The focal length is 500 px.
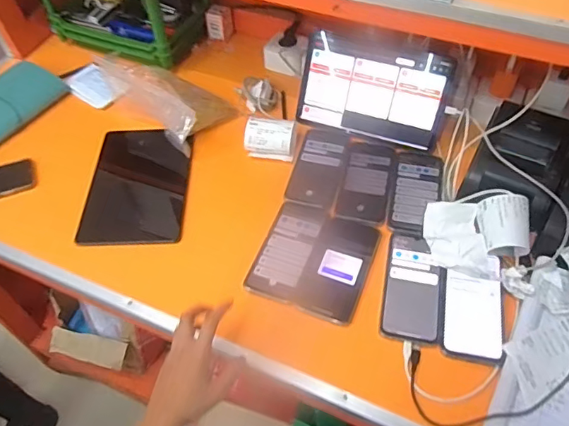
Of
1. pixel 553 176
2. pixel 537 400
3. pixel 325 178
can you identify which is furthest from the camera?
pixel 325 178

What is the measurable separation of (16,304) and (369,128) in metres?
1.09

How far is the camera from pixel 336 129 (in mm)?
928

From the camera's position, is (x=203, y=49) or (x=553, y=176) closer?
(x=553, y=176)

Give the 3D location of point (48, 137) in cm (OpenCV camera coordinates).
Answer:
(-43.9, -14.0, 93.3)

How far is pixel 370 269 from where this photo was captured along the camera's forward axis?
0.74m

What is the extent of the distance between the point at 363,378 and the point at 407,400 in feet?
0.20

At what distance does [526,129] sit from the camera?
0.77m

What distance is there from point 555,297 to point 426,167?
293 millimetres

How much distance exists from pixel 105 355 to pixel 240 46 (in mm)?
825

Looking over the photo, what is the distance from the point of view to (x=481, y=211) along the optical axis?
74.1cm

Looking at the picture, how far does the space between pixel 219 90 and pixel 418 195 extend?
22.05 inches

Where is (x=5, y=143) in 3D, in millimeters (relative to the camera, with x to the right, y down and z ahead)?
(-518, -129, 931)

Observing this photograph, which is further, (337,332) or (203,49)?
(203,49)

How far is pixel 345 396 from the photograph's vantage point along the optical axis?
63.3 cm

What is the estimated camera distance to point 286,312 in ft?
2.32

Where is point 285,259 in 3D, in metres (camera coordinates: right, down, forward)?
(0.002, 0.069, 0.754)

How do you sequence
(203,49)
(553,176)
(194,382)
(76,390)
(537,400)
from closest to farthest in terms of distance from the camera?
1. (194,382)
2. (537,400)
3. (553,176)
4. (203,49)
5. (76,390)

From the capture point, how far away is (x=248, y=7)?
1083 millimetres

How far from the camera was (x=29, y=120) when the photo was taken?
0.98 meters

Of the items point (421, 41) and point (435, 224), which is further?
point (421, 41)

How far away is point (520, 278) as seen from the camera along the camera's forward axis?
0.70m

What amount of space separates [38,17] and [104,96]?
0.884 feet
